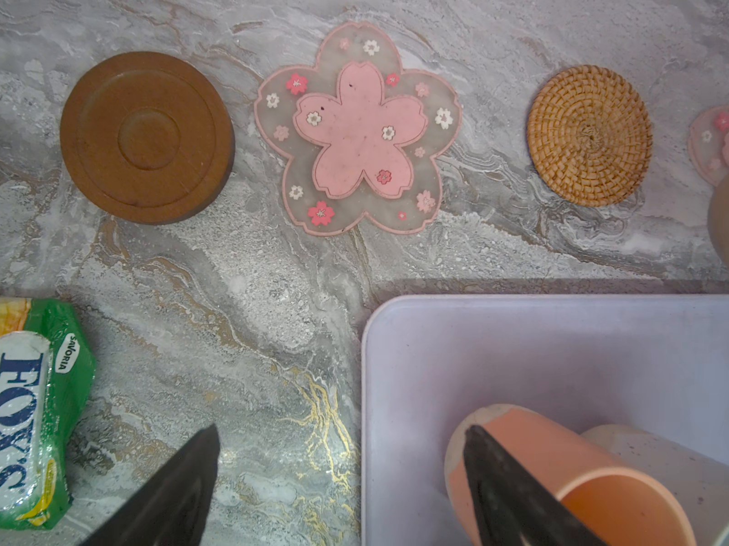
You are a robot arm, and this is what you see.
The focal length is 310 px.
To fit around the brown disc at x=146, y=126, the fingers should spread 11.0 centimetres.
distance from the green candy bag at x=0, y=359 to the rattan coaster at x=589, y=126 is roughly 43.7 centimetres
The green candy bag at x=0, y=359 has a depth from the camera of 18.1 centimetres.
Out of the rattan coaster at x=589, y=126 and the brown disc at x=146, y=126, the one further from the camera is the rattan coaster.
